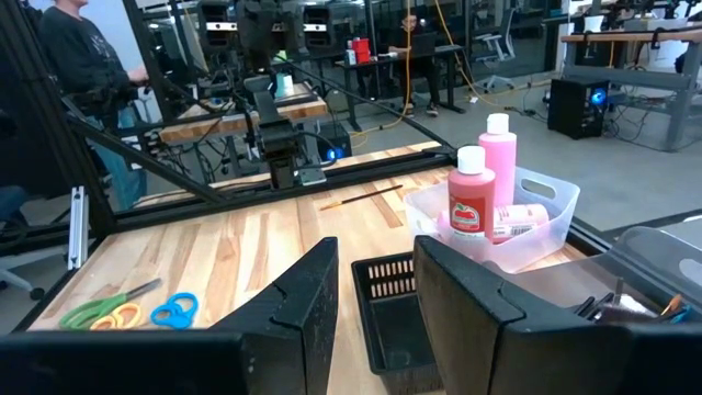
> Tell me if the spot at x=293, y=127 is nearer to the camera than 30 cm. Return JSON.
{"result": false}
